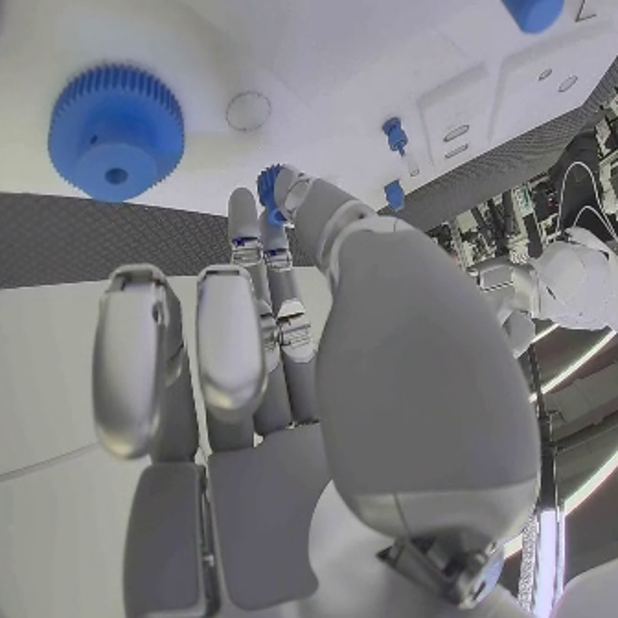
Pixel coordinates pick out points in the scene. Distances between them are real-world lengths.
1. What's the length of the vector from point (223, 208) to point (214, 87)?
Looks like 0.11 m.
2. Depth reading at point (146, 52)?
It's about 0.06 m away.
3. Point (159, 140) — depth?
The camera is 0.09 m from point (159, 140).
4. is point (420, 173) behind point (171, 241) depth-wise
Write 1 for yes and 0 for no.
1
